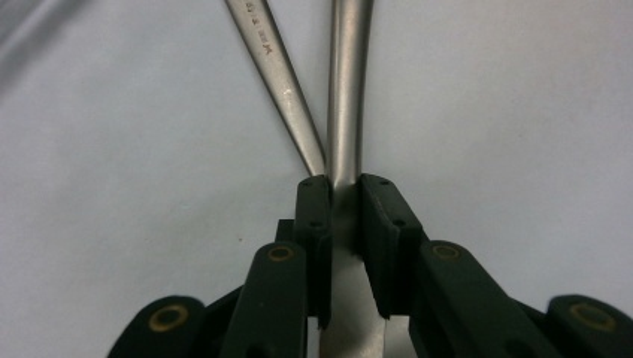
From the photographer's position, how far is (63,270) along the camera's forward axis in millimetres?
110

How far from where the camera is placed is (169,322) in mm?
54

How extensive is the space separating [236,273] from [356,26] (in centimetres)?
9.0

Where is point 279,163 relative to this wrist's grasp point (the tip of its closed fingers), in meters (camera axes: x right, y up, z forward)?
(-0.022, 0.013, 0.001)

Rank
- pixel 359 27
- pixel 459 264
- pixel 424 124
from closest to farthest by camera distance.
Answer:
pixel 459 264, pixel 359 27, pixel 424 124

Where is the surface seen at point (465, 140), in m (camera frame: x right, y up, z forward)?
(0.055, 0.014, 0.118)

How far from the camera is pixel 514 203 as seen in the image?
120mm

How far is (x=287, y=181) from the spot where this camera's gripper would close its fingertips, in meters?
0.021

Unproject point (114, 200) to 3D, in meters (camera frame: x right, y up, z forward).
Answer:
(-0.070, -0.007, 0.111)

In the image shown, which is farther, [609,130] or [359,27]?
[609,130]

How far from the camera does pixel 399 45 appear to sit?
11.7 centimetres

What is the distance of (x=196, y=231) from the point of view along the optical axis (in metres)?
0.113

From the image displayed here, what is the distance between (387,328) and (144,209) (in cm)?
8.9

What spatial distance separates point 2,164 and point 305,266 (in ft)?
0.378

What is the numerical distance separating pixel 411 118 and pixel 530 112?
4.6 cm

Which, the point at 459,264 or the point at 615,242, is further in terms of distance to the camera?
the point at 615,242

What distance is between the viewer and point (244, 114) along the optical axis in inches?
4.47

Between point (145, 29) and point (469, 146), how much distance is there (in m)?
0.122

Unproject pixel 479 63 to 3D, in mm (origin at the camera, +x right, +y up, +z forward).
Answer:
(60, 43, 118)

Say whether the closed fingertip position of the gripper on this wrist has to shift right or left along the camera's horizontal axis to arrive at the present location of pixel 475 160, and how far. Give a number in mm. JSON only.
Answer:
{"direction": "right", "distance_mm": 49}

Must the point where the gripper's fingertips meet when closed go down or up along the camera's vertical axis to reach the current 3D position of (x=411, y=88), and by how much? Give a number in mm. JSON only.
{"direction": "up", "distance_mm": 40}

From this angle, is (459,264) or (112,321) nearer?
(459,264)

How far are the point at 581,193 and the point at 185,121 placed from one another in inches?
5.84

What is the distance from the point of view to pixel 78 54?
0.360 ft

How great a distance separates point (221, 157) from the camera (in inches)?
4.46

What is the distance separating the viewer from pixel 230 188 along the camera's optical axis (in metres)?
0.114

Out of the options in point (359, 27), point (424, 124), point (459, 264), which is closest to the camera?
point (459, 264)
